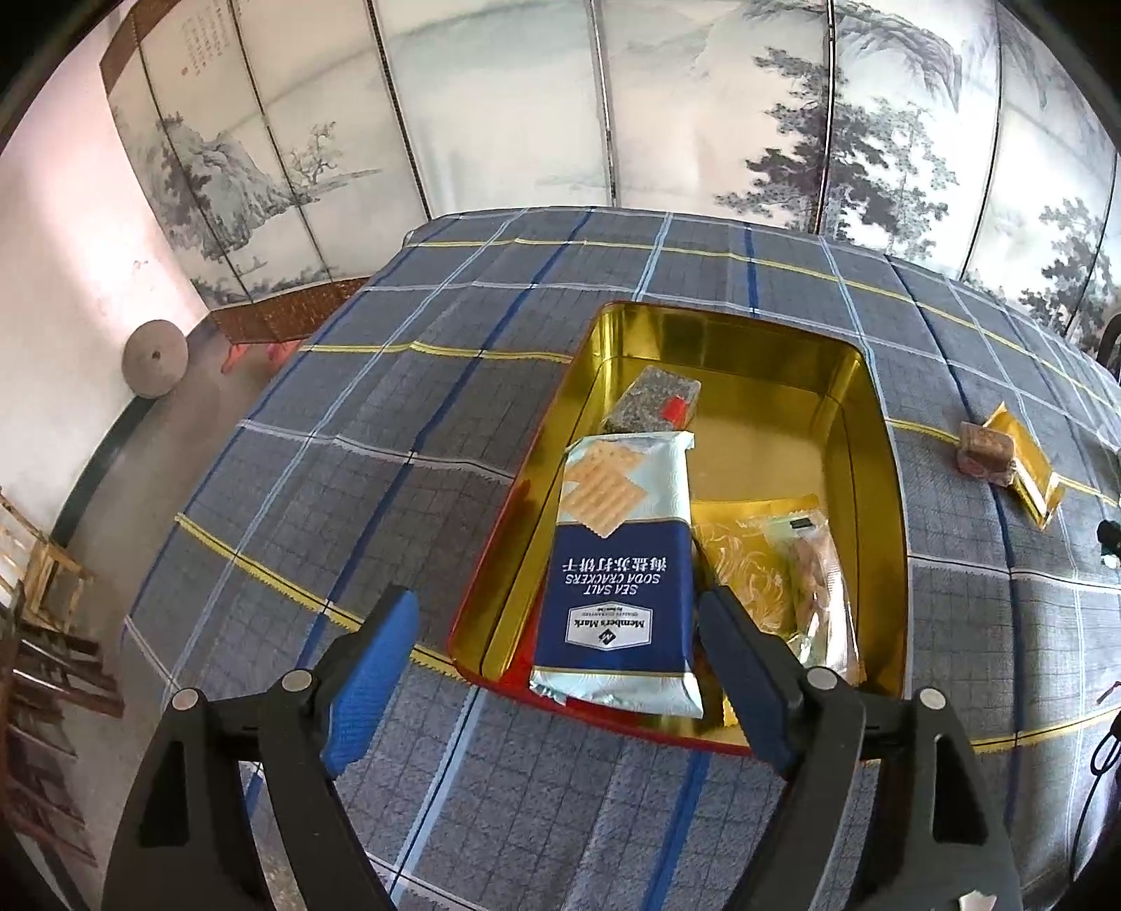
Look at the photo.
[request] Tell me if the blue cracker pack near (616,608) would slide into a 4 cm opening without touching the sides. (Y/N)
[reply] N.
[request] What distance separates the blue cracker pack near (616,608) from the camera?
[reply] 5.6 in.
